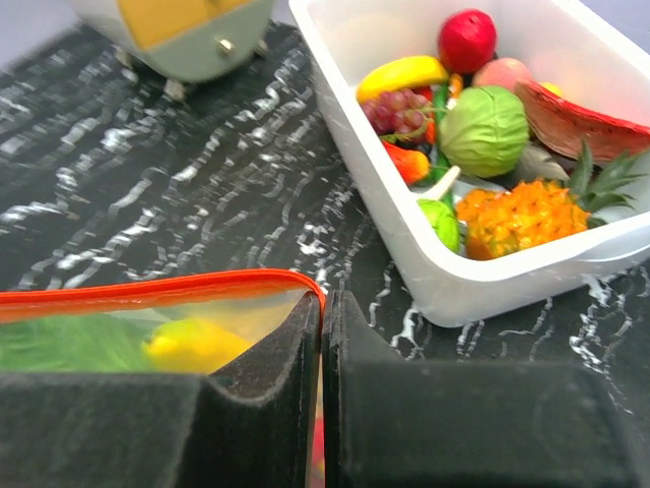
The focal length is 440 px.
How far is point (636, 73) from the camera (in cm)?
43.3
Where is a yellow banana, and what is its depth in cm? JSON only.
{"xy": [412, 71], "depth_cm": 55.1}
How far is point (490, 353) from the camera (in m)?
0.411
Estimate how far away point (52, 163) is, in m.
0.543
